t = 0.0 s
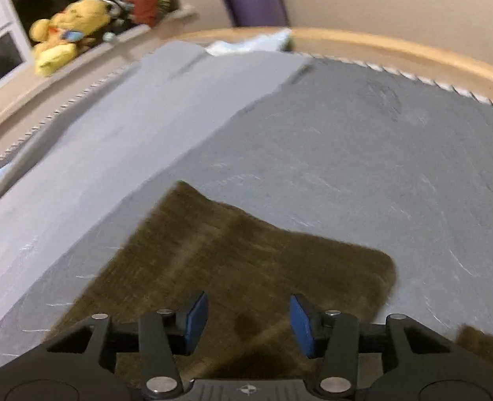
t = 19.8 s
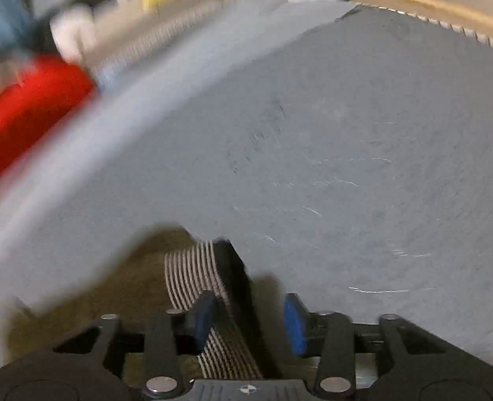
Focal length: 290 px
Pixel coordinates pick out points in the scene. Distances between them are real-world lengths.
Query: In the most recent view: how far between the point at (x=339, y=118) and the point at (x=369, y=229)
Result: ~17.9 cm.
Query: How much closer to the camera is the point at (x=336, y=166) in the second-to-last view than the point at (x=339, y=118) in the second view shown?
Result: 7.1 cm.
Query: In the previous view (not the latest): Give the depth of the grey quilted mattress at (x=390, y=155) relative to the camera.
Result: ~29.4 cm.
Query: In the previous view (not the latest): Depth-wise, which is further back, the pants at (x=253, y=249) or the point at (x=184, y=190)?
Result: The point at (x=184, y=190).
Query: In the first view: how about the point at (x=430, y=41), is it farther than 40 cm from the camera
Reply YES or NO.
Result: YES.
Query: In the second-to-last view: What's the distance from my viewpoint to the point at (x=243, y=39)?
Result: ~70.2 cm.
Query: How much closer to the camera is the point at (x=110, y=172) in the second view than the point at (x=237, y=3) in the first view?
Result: 38.1 cm.
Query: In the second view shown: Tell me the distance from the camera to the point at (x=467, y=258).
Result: ~20.4 cm.
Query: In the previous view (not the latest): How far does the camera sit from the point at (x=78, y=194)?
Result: ~39.6 cm.
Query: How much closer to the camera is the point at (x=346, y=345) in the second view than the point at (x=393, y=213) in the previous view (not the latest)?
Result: 17.0 cm.
